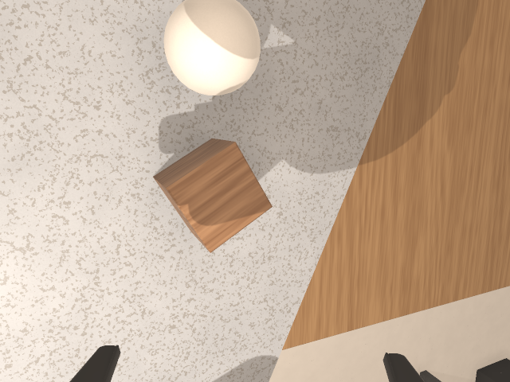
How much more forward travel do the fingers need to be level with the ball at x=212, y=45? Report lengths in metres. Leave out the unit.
0.126

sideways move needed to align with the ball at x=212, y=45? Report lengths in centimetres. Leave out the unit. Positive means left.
+2.3

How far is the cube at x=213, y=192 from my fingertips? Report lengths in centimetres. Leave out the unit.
10.4

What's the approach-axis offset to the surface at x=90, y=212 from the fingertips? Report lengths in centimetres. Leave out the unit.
10.9

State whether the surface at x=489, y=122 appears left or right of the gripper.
right

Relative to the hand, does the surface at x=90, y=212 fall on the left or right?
left

